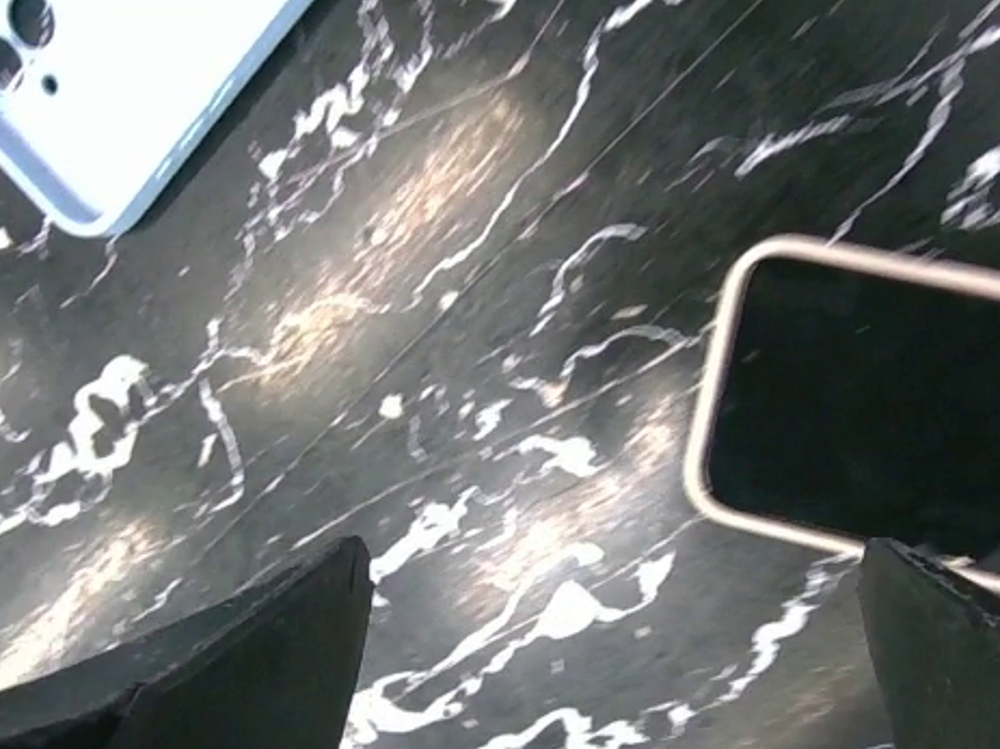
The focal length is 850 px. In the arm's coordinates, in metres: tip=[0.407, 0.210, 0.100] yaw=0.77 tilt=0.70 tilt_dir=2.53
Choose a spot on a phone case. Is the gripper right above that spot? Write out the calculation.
Phone case: at (91, 39)
Going straight down, the gripper lands at: (668, 453)
Error right in the picture ≈ -0.164 m
Error up in the picture ≈ 0.117 m
Picture right, in the arm's axes = (cos(yaw), sin(yaw)) = (cos(0.77), sin(0.77)) = (0.718, 0.696)
Picture up, in the arm's axes = (-sin(yaw), cos(yaw)) = (-0.696, 0.718)
Move = error right × picture right + error up × picture up = -0.164 × (0.718, 0.696) + 0.117 × (-0.696, 0.718) = (-0.199, -0.030) m
New position = tip + move = (0.407, 0.210) + (-0.199, -0.030) = (0.208, 0.180) m
Distance to move = √((-0.199)² + (-0.030)²) = 0.201 m
Lined up (within 0.02 m)? 0.201 ≥ 0.02, so no
